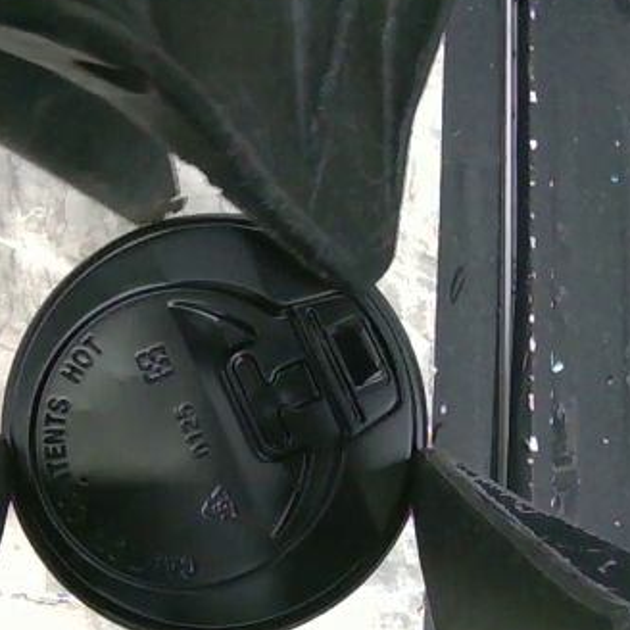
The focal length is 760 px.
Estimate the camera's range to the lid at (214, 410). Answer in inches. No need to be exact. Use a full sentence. In this image, the depth of the lid at (214, 410) is roughly 6 inches.
